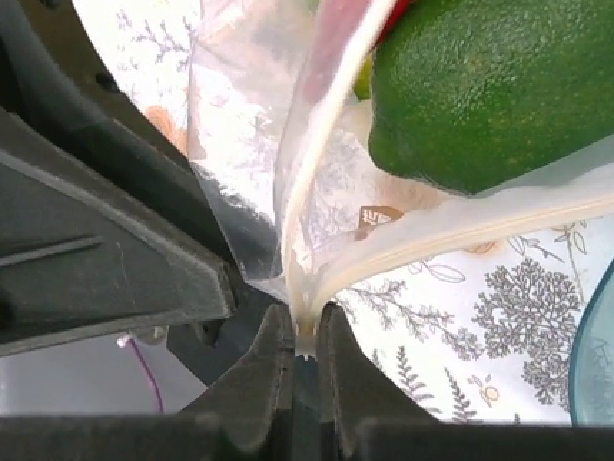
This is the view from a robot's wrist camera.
Q1. Depth to the spot at [79, 265], please. Report lengths in cm. Return JSON.
A1. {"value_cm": 14.0}

Q2. Calculate the distance from the spot at [422, 17] to the spot at [457, 103]. Report lengths in cm. Return JSON.
A2. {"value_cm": 2.2}

Q3. the depth at the spot at [422, 17], in cm? Return JSON.
A3. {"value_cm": 13.5}

Q4. Range to the spot at [435, 153], in cm? Return JSON.
A4. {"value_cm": 14.4}

